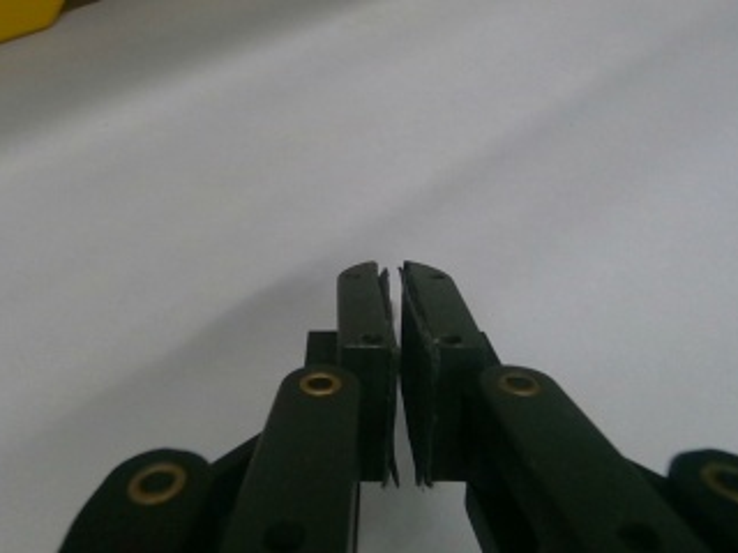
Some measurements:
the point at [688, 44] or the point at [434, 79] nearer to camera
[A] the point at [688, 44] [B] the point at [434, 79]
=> [B]
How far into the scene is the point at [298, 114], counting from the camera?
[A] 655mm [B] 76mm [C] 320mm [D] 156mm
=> [D]
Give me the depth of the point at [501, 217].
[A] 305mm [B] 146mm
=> [B]
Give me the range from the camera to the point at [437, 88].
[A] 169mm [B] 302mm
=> [A]
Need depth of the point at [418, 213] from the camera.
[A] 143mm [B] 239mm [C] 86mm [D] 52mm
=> [A]
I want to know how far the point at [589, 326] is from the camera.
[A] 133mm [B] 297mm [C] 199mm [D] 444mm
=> [A]
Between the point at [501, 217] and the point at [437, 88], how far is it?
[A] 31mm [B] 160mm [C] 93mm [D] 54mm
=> [D]
